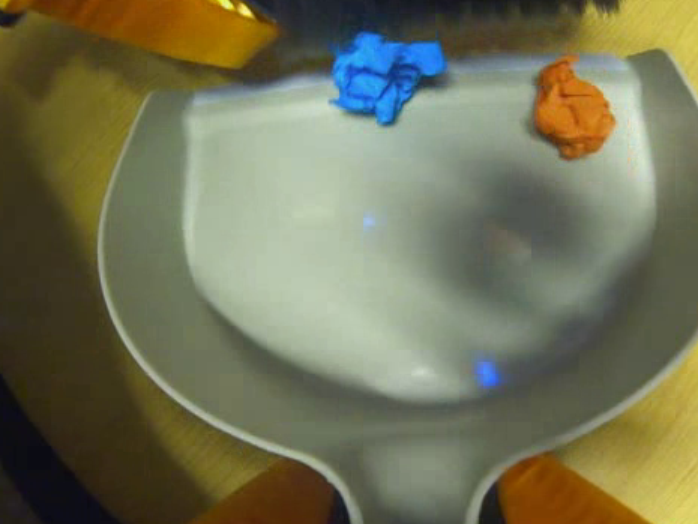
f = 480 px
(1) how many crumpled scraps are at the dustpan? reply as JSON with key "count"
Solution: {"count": 2}
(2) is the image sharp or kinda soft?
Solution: Soft and a bit blurry.
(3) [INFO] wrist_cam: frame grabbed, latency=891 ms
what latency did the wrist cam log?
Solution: The logged latency was 891 ms.
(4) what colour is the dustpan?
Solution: The dustpan is grey.
(5) Before I pick it up, is the blue paper scrap at pixel (x=382, y=75) wider than 2.1 inches?
Solution: Nope.
